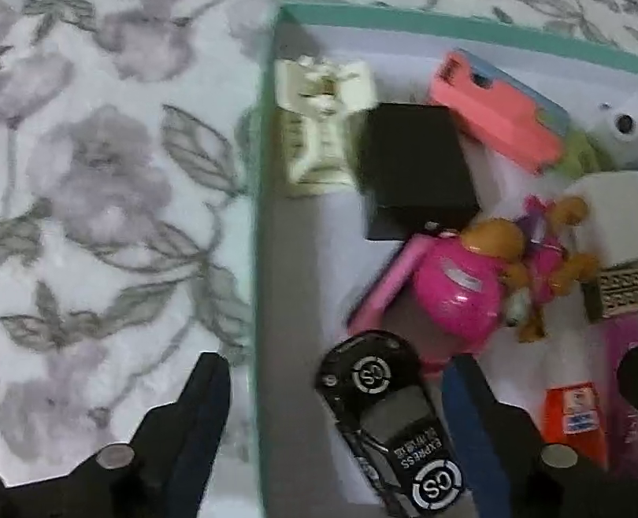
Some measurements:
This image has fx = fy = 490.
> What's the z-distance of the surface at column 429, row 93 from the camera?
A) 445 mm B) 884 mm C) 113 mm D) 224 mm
D
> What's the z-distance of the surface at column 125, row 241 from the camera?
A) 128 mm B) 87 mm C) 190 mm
C
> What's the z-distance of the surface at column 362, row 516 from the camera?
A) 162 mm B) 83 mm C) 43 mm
A
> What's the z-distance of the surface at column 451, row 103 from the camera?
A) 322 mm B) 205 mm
B
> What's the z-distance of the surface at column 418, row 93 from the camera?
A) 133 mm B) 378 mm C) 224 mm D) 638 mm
C
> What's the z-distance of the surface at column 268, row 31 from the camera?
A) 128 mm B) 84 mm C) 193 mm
C
